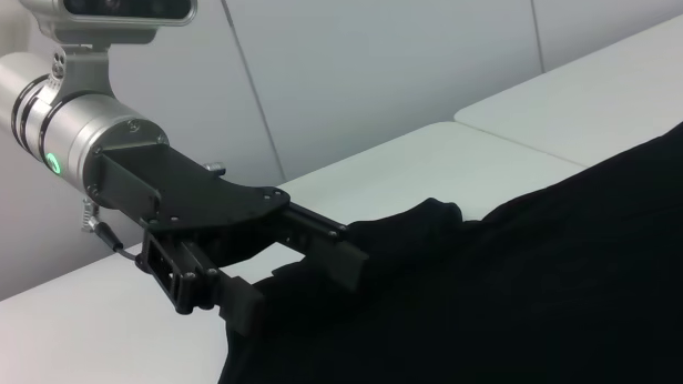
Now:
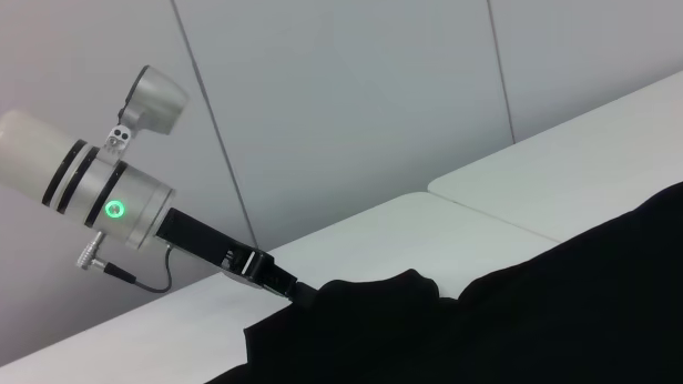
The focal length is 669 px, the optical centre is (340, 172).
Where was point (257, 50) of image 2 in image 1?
out of view
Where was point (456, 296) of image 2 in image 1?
[480, 218]
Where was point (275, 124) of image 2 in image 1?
[301, 53]
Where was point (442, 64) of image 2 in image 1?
out of view
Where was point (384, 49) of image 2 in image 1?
out of view
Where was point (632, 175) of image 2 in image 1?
[663, 103]
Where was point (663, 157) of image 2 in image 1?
out of view
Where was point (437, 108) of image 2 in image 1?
[465, 37]
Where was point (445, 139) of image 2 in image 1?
[472, 69]
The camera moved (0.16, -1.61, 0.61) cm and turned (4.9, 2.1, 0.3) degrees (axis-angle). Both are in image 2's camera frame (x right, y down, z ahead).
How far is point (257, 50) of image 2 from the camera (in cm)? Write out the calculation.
Same point in image 1: out of view, so can't triangulate
Depth ≈ 82.7 cm
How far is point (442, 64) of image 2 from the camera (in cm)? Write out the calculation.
Same point in image 1: out of view, so can't triangulate
Depth ≈ 89.7 cm
